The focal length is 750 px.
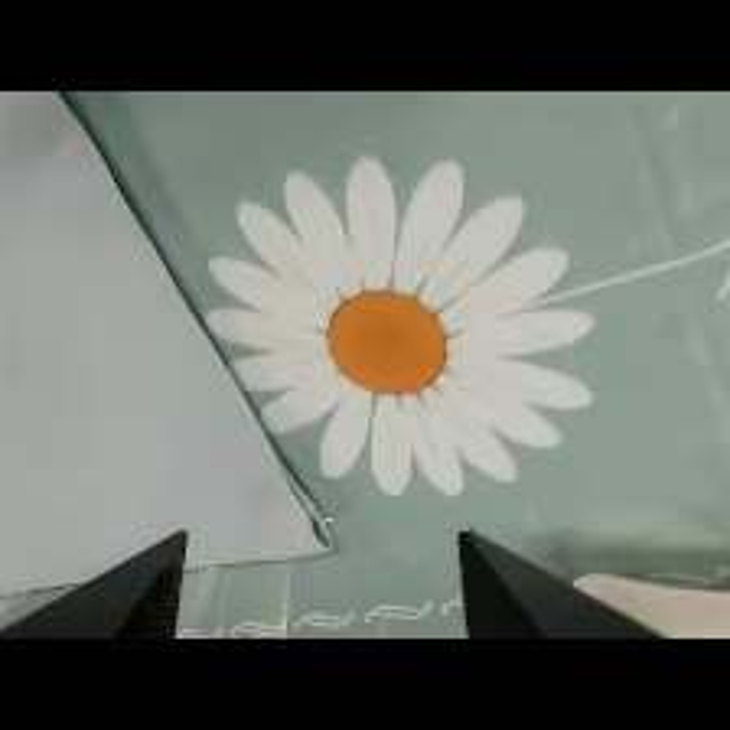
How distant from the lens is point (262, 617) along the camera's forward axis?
359 millimetres

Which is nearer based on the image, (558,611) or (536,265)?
(558,611)

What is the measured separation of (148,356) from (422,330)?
103 mm

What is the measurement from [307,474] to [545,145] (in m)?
0.15

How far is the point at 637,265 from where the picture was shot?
0.712ft

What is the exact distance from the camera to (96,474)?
323mm

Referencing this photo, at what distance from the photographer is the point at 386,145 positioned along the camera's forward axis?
0.711 feet

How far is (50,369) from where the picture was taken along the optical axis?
293mm

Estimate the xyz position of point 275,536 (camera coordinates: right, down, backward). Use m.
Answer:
(-0.018, 0.056, -0.320)

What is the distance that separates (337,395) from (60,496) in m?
0.15

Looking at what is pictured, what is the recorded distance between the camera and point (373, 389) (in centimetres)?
26.3

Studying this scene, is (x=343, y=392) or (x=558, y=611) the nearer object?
(x=558, y=611)

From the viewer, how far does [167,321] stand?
26.7 centimetres

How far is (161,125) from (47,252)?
0.07 metres

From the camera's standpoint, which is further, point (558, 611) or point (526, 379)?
point (526, 379)

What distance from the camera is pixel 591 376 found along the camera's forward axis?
0.787 feet

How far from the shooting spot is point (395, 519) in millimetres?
296

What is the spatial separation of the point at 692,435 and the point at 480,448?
0.07 m

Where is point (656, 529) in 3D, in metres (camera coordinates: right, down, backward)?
(0.123, 0.045, -0.271)

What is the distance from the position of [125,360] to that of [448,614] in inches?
6.83

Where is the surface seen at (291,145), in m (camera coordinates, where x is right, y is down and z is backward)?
(-0.008, -0.078, -0.223)
